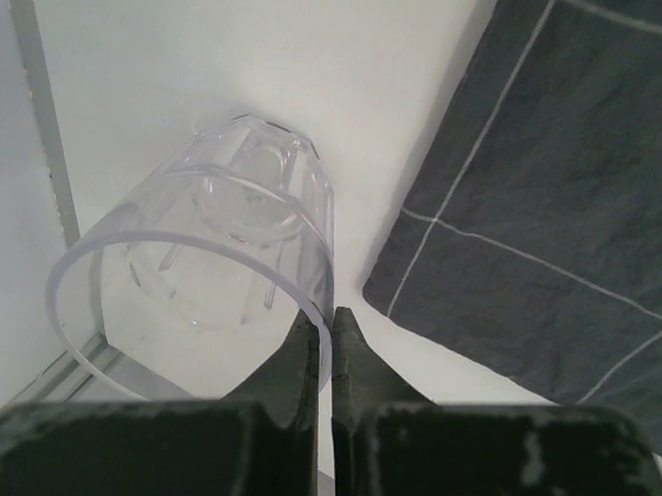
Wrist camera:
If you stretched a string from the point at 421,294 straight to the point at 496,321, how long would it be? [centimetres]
3.5
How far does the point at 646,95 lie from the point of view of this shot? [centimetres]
13.1
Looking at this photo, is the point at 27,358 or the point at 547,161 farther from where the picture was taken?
point at 27,358
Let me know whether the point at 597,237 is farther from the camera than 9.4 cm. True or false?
true
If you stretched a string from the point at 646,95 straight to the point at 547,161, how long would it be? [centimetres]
3.2
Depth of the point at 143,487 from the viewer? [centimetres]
3.0
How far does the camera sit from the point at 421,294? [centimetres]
21.0
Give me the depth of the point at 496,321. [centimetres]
20.2
